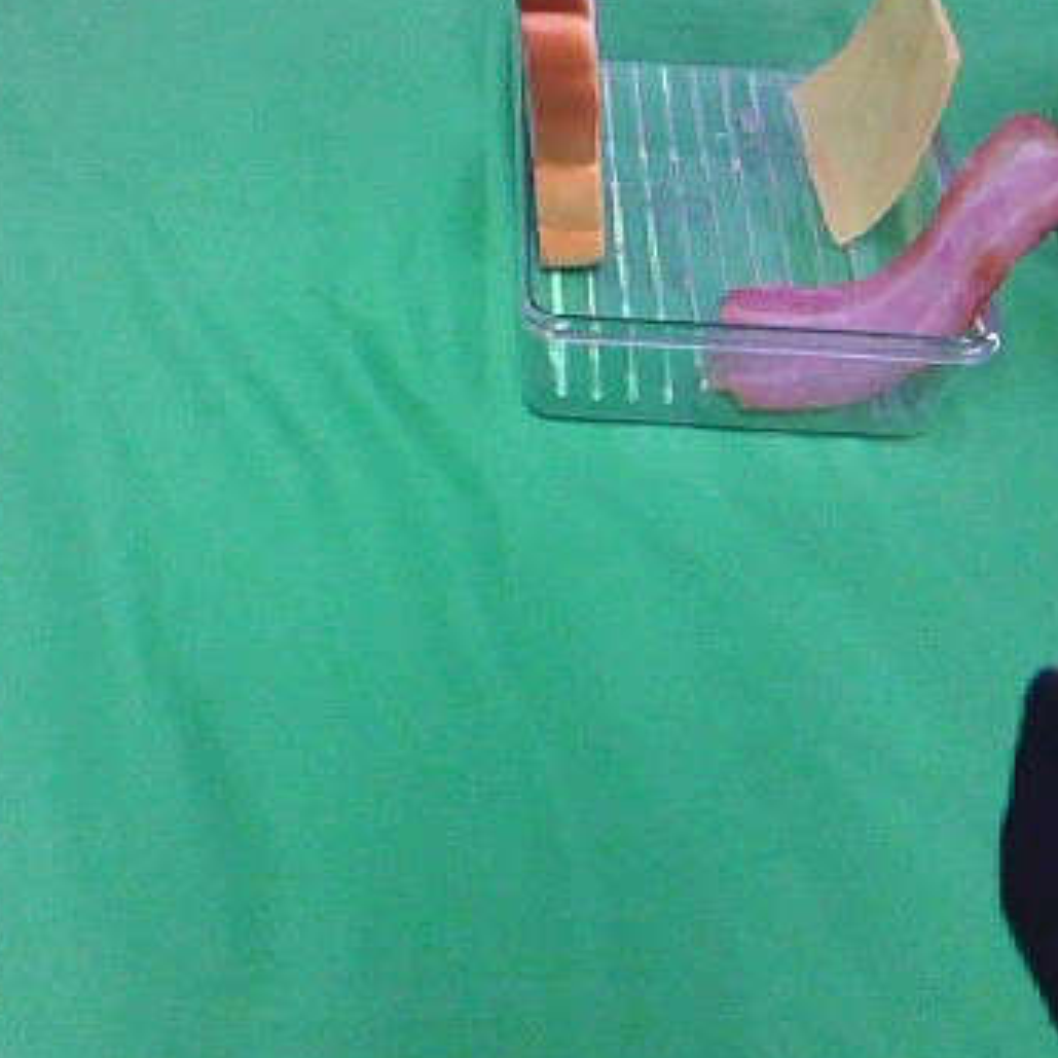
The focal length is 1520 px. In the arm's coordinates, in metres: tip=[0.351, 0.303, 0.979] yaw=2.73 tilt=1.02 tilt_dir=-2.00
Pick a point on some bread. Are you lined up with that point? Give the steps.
Bread: pixel (553, 4)
Spot straight below the gripper: below the picture
Error right in the picture ≈ 0.054 m
Error up in the picture ≈ 0.297 m
Picture right, in the arm's axes = (cos(yaw), sin(yaw)) = (cos(2.73), sin(2.73)) = (-0.916, 0.400)
Picture up, in the arm's axes = (-sin(yaw), cos(yaw)) = (-0.400, -0.916)
Move = error right * picture right + error up * picture up = 0.054 * (-0.916, 0.400) + 0.297 * (-0.400, -0.916) = (-0.168, -0.250) m
Goal = tip + move = (0.351, 0.303) + (-0.168, -0.250) = (0.183, 0.053) m
Length of the move = sqrt((-0.168)^2 + (-0.250)^2) = 0.301 m
Lined up (within 0.02 m)? 0.301 >= 0.02, so no
